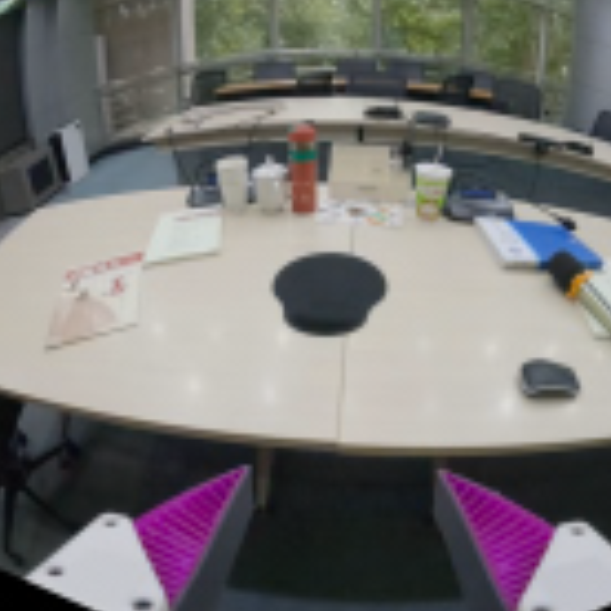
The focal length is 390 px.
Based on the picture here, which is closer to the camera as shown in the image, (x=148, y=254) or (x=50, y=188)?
(x=148, y=254)

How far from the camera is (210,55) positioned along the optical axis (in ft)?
15.219

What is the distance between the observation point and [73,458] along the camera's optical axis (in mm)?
1223

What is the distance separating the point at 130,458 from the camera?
1261 mm

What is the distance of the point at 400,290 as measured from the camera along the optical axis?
2.330ft

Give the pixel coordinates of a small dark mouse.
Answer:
[551,378]

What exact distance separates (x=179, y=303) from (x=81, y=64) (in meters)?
5.356

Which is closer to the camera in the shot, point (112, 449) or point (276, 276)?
point (276, 276)

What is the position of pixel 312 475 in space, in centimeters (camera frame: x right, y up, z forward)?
(1.3, -55.6, 118.6)

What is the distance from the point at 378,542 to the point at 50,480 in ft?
4.090

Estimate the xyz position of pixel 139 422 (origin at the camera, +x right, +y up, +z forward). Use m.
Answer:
(-0.247, -0.166, 0.512)

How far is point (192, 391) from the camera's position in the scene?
542mm

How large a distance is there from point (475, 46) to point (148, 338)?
577.0 cm

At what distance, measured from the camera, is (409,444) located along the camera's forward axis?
0.455m

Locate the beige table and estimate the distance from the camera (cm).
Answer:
(360, 360), 57.3 cm

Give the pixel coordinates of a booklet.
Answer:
(99,298)

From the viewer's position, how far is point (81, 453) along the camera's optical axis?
126.3cm

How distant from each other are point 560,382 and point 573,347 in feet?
0.440

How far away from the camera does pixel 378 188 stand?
3.288 feet

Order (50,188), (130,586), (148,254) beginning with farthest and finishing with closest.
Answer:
(50,188), (148,254), (130,586)
